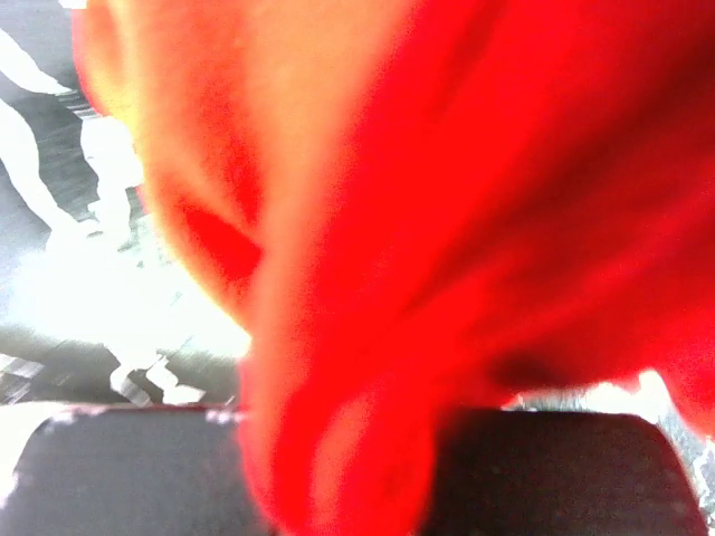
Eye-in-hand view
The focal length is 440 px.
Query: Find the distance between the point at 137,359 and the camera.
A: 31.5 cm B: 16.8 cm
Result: B
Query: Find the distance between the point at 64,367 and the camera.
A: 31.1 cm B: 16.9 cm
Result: B
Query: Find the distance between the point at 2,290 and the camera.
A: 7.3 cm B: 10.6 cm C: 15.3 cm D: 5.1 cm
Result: C
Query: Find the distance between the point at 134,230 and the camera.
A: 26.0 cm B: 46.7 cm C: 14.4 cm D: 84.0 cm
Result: C
